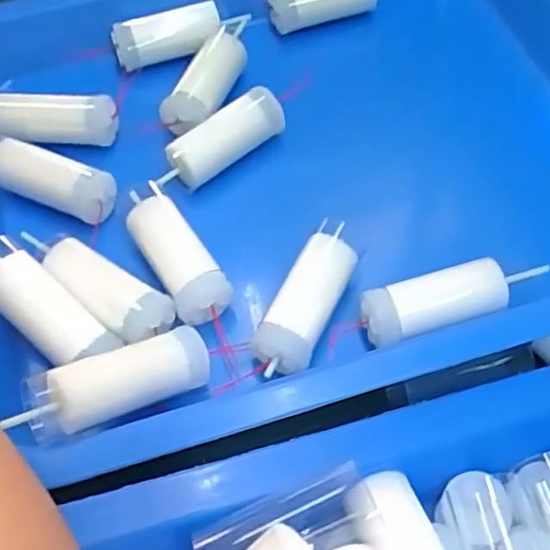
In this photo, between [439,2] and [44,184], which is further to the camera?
[439,2]

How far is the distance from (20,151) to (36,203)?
0.021 meters

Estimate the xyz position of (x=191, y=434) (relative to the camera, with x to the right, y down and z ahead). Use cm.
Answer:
(-2.4, 4.7, 19.2)

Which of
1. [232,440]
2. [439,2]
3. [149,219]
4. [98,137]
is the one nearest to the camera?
[232,440]

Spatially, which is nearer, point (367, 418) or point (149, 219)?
point (367, 418)

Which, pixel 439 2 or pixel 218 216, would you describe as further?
pixel 439 2

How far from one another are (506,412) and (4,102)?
9.11 inches

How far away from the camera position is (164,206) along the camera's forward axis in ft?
0.818

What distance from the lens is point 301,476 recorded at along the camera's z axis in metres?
0.189

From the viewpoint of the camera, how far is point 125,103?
285mm

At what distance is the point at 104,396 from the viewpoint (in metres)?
0.199

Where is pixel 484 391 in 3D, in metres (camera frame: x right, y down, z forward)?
(0.065, 0.036, 0.206)

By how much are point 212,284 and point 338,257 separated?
0.046 metres

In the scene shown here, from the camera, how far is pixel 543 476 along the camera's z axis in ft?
0.660

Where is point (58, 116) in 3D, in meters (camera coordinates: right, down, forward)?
(-0.091, -0.067, 0.279)

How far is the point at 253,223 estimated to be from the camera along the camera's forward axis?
0.964 feet

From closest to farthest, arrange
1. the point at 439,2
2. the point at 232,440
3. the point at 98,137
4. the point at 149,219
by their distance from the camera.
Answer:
the point at 232,440
the point at 149,219
the point at 98,137
the point at 439,2

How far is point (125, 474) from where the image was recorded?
0.186m

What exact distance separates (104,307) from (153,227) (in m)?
0.041

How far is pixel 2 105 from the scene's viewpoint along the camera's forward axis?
0.280 metres

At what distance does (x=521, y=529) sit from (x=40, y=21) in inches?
11.17

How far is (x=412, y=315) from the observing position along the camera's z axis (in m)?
0.222

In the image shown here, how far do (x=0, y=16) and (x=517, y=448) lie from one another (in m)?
0.279
